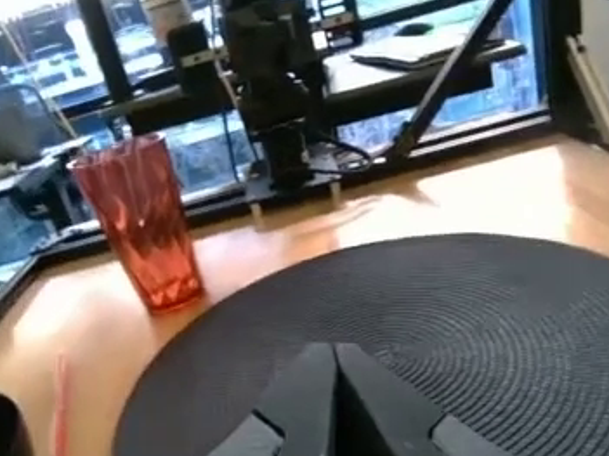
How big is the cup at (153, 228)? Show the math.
Actual size ≈ 16.3 cm
Edge pixels: (112, 146), (189, 300)
Size in the image = sqrt((189 - 112)^2 + (300 - 146)^2) = 172 px
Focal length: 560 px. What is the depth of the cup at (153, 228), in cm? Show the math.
Distance from the camera = focal length * actual size / size in the image = 560 * 16.3 / 172 = 53.1 cm
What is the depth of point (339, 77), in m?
1.173
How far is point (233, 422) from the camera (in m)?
0.365
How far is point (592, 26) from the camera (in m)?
0.748
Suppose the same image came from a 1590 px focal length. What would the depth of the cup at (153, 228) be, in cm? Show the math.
Distance from the camera = focal length * actual size / size in the image = 1590 * 16.3 / 172 = 150.7 cm
